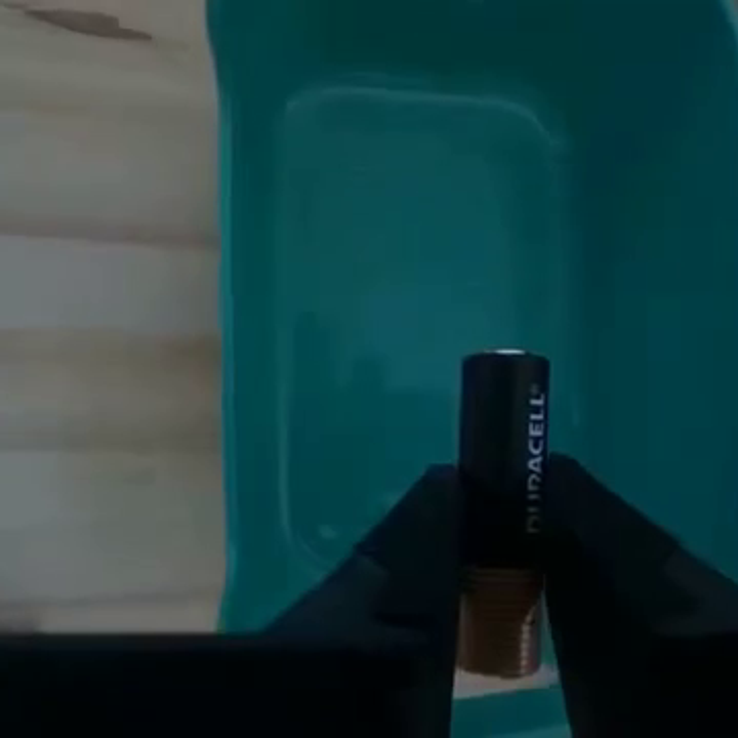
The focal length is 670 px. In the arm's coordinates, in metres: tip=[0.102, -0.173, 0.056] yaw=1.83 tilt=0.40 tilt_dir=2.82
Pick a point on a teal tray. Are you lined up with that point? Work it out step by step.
Teal tray: at (488, 175)
Spot straight below the gripper: (404, 436)
Error right in the picture ≈ 0.023 m
Error up in the picture ≈ 0.070 m
Picture right, in the arm's axes = (cos(yaw), sin(yaw)) = (cos(1.83), sin(1.83)) = (-0.256, 0.967)
Picture up, in the arm's axes = (-sin(yaw), cos(yaw)) = (-0.967, -0.256)
Move = error right * picture right + error up * picture up = 0.023 * (-0.256, 0.967) + 0.070 * (-0.967, -0.256) = (-0.074, 0.004) m
New position = tip + move = (0.102, -0.173) + (-0.074, 0.004) = (0.028, -0.169) m
Distance to move = sqrt((-0.074)^2 + 0.004^2) = 0.074 m
Lined up (within 0.02 m)? 0.074 >= 0.02, so no
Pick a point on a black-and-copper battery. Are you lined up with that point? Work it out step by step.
Black-and-copper battery: at (507, 376)
Spot straight below the gripper: (404, 436)
Error right in the picture ≈ -0.002 m
Error up in the picture ≈ 0.018 m
Picture right, in the arm's axes = (cos(yaw), sin(yaw)) = (cos(1.83), sin(1.83)) = (-0.256, 0.967)
Picture up, in the arm's axes = (-sin(yaw), cos(yaw)) = (-0.967, -0.256)
Move = error right * picture right + error up * picture up = -0.002 * (-0.256, 0.967) + 0.018 * (-0.967, -0.256) = (-0.017, -0.007) m
New position = tip + move = (0.102, -0.173) + (-0.017, -0.007) = (0.085, -0.180) m
Distance to move = sqrt((-0.017)^2 + (-0.007)^2) = 0.018 m
Lined up (within 0.02 m)? 0.018 < 0.02, so yes
